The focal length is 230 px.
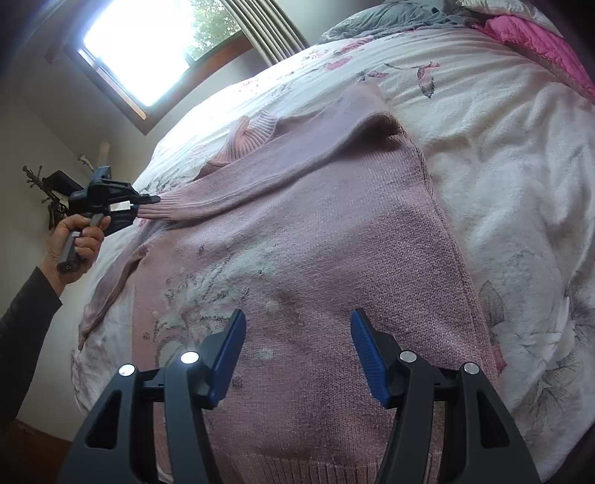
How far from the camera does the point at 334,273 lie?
0.580ft

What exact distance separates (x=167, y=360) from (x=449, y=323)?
0.32 meters

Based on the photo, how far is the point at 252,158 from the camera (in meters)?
0.37

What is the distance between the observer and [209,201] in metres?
0.36

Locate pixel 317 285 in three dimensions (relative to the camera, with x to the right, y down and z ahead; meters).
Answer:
(0.016, 0.025, 0.181)

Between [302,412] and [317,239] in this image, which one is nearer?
[302,412]

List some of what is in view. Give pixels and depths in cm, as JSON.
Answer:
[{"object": "sleeve", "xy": [268, 170], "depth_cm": 31.7}, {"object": "pink sweater", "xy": [317, 230], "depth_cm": 20.6}]

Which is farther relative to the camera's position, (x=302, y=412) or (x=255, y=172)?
(x=255, y=172)

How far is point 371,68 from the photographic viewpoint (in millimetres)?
305

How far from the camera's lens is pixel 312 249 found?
0.20m

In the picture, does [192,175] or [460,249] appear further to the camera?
[192,175]

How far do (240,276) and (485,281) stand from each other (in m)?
0.22

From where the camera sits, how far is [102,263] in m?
0.52

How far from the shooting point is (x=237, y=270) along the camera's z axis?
9.38 inches

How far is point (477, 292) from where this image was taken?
0.388 ft

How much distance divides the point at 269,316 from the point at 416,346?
0.403 ft

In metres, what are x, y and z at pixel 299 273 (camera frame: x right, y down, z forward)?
(0.002, 0.017, 0.193)

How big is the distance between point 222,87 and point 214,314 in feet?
6.81
